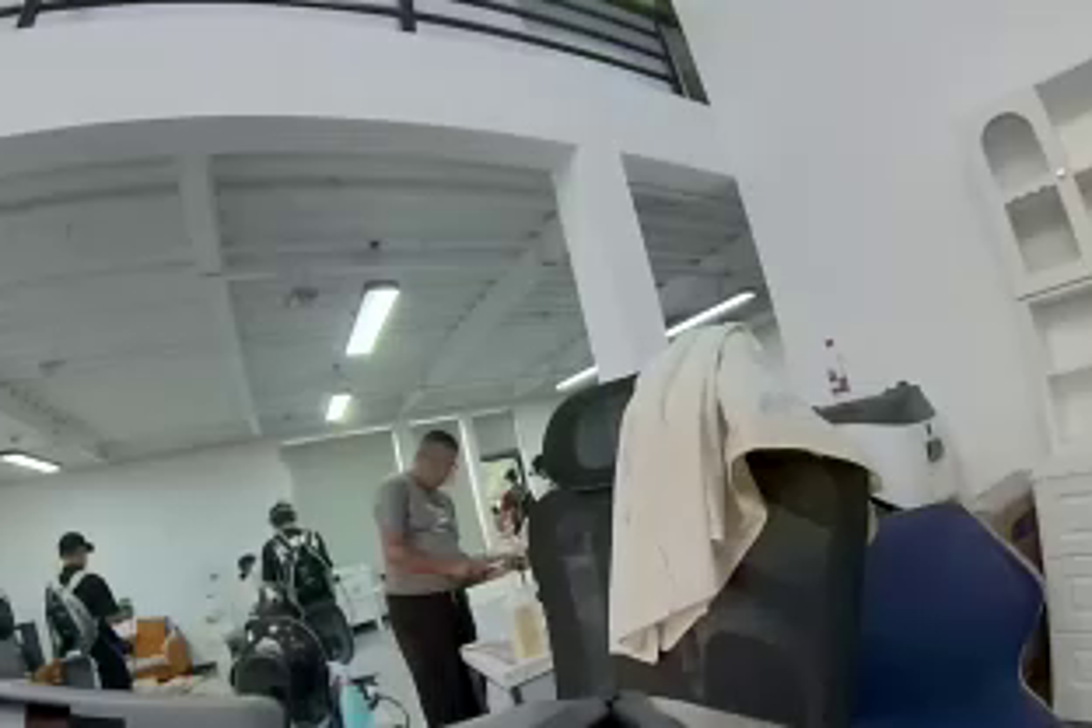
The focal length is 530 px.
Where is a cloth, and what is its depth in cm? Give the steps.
Position in the image: (708, 407)
Opposite edges: (621, 430), (743, 556)
Apparent span = sqrt((743 - 621)**2 + (556 - 430)**2) = 175 px
Real span ~ 22.3 cm
Depth = focal length * real span / apparent span = 530 * 22.3 / 175 = 67.5 cm
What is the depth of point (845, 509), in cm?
57.5
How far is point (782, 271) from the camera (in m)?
2.48
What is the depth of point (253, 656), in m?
1.29
